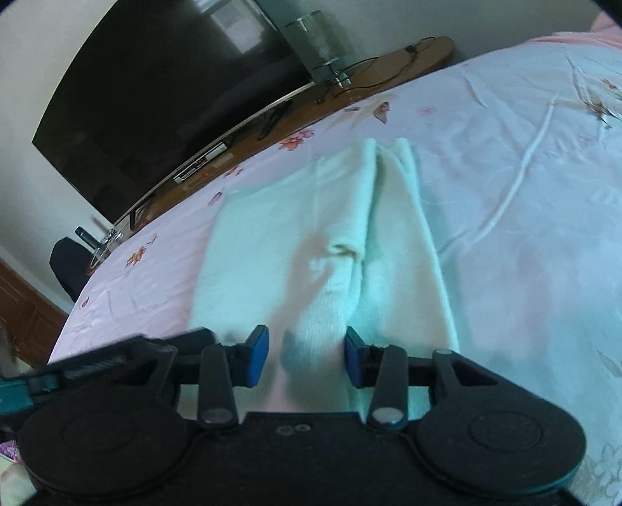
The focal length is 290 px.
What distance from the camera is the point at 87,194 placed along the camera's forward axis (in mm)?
1100

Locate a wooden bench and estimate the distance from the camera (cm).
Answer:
[296, 101], 88.1 cm

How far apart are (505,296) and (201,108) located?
1.011 m

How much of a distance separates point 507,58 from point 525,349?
0.455 metres

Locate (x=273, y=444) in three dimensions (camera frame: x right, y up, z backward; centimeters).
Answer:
(-0.7, -3.5, -4.9)

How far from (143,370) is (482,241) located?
0.196m

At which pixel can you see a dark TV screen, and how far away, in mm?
(163, 101), 806 mm

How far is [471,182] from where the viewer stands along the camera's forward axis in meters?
0.201

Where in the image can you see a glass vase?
(319, 43)

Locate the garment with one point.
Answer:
[319, 331]

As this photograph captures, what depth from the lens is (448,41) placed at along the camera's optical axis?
26.07 inches

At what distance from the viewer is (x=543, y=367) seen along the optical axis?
101 millimetres

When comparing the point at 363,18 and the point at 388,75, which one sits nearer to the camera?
the point at 388,75

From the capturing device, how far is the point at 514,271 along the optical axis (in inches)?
5.56

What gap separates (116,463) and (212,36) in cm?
98.3

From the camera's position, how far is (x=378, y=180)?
8.87 inches

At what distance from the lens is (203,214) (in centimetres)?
45.9

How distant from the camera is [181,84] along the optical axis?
76.1 centimetres

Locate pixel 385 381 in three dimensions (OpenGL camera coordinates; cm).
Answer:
(2.1, -3.2, -7.2)

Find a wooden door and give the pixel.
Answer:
(27, 308)

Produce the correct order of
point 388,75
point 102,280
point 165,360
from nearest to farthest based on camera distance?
point 165,360, point 102,280, point 388,75

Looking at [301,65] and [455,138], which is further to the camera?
[301,65]
